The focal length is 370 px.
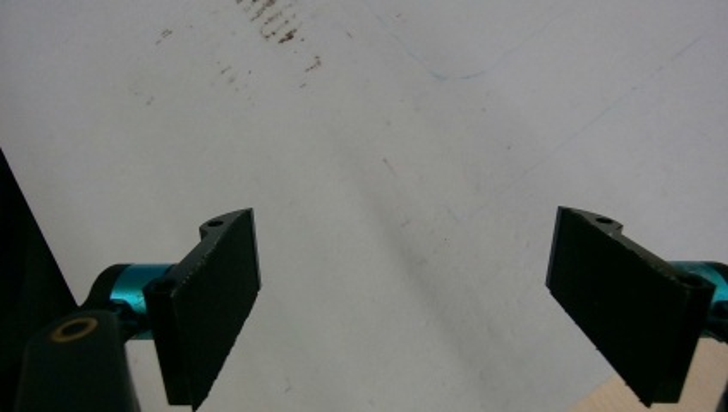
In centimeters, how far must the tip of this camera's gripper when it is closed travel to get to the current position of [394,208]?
13.7

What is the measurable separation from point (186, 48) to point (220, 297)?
10.99 inches

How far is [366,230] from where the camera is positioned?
0.815 ft

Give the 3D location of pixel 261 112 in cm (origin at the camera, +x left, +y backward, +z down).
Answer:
(7.5, -27.4, -6.9)

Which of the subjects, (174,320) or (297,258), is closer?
(174,320)

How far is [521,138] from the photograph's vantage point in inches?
9.75

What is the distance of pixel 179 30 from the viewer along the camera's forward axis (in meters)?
0.298

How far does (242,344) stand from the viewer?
244mm

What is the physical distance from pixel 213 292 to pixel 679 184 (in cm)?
27.6

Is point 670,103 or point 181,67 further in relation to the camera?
point 181,67

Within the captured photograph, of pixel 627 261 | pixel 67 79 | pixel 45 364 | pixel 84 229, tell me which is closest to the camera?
pixel 45 364

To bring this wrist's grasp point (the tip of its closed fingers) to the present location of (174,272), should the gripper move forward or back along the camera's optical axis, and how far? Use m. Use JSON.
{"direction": "back", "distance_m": 0.042}

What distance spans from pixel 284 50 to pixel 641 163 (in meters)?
0.258

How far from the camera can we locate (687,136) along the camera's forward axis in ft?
0.773

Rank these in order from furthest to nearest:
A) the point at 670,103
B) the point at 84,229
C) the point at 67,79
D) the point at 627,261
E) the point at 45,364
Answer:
the point at 67,79 > the point at 84,229 > the point at 670,103 > the point at 627,261 > the point at 45,364

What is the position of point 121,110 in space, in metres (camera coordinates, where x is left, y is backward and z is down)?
(0.190, -0.290, -0.074)

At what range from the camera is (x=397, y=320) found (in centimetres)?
23.5

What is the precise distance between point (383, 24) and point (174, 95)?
0.169 metres

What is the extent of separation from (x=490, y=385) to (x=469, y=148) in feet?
0.488

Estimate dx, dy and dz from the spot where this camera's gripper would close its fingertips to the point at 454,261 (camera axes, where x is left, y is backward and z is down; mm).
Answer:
(-49, -125, 29)

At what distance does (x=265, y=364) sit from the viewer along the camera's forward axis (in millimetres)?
240

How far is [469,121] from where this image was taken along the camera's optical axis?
0.254m

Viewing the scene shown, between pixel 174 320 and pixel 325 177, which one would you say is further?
pixel 325 177

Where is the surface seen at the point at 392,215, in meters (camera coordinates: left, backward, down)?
(-0.019, -0.248, 0.007)

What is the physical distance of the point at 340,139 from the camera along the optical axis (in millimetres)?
263

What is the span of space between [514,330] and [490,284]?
3.0 cm

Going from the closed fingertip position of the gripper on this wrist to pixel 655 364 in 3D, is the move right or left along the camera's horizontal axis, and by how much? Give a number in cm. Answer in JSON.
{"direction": "right", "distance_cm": 4.5}
